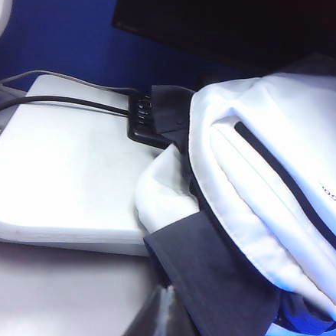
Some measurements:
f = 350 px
the white slab at [56, 175] lateral position vs fingertips (cm): left 13.9
the black power strip at [154, 118] left-right relation to gripper: left
the gray clothes at [213, 275] horizontal side vs hand: right
the backpack at [324, 160] lateral side relative to the gripper: right
the black power strip at [154, 118] forward offset from the fingertips along the gripper's pointing direction (cm): 33.0
